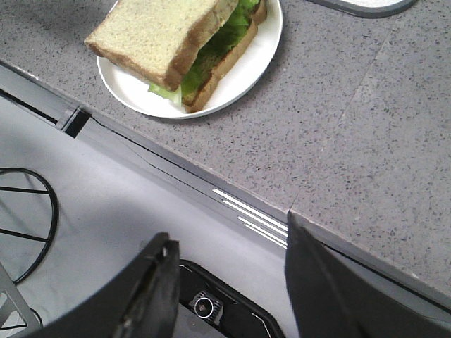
Question: Verify: TCP axis passes within 4.8 centimetres of the bread at pixel <121, 39>. True or false?
Answer: false

Question: Find the gripper displacement, left-right and up-down in the camera view, that aligns it with the plate at pixel <129, 89>. A rough figure will do.
Answer: 10 centimetres left / 2 centimetres up

